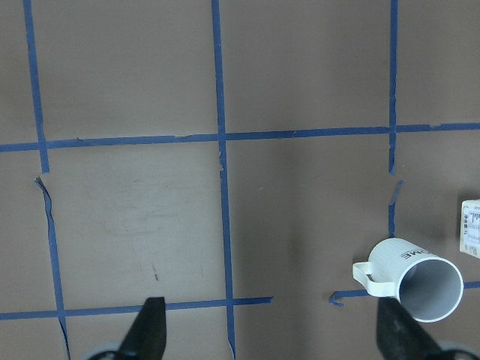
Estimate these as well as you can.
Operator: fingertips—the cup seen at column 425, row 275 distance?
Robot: The cup seen at column 425, row 275 is 15.6 inches away.
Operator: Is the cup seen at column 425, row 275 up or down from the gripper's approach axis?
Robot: You'd move down.
